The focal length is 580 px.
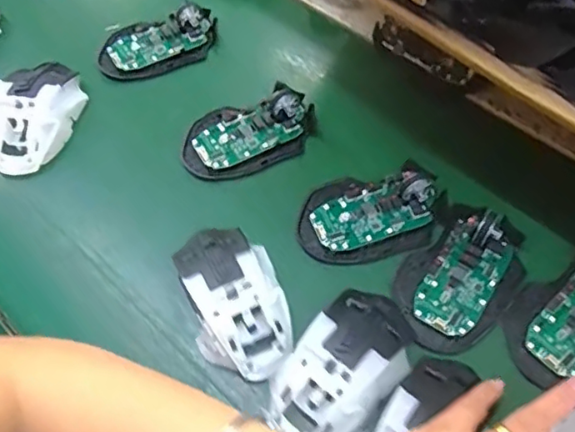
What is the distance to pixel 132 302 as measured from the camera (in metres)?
0.423

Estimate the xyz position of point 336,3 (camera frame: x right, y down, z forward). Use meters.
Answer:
(0.051, -0.220, 0.598)

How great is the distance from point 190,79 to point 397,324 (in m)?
0.295

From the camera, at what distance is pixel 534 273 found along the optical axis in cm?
42.8

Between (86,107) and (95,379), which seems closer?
(95,379)

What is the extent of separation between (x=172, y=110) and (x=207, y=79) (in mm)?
50

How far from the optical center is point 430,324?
1.316ft

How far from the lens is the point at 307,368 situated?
0.364 metres

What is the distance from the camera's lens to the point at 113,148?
500 mm

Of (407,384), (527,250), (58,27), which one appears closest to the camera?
(407,384)

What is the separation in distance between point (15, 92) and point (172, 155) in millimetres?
145

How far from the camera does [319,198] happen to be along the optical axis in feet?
1.509

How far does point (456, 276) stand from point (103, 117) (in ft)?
1.098

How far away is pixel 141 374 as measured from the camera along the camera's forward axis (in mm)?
325

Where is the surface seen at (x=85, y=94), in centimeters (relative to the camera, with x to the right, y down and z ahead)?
(-18.4, -11.1, 52.7)

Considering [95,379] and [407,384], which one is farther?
[407,384]

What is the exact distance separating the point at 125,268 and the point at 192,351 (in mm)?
88

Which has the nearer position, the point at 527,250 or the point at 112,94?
the point at 527,250

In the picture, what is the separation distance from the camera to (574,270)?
0.418m

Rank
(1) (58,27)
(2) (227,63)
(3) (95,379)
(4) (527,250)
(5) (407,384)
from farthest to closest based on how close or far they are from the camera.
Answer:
1. (1) (58,27)
2. (2) (227,63)
3. (4) (527,250)
4. (5) (407,384)
5. (3) (95,379)

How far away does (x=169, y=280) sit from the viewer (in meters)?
0.430

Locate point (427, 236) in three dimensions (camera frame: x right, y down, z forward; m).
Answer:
(0.107, 0.016, 0.442)

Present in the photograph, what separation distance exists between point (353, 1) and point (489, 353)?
382 millimetres
